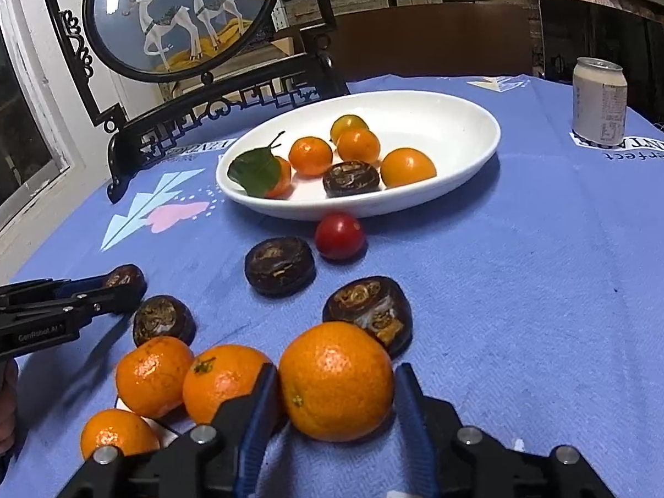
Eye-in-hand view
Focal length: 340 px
The red cherry tomato @ <339, 239> less wide than 6 cm?
=> Yes
Find the depth of the red cherry tomato @ <339, 239>. No need to be exact. Tell me briefly.
=> 19 cm, roughly.
Along the viewing direction, how far away is the drink can @ <596, 95>? No need to be exact. Tell me briefly.
=> Maybe 22 cm.
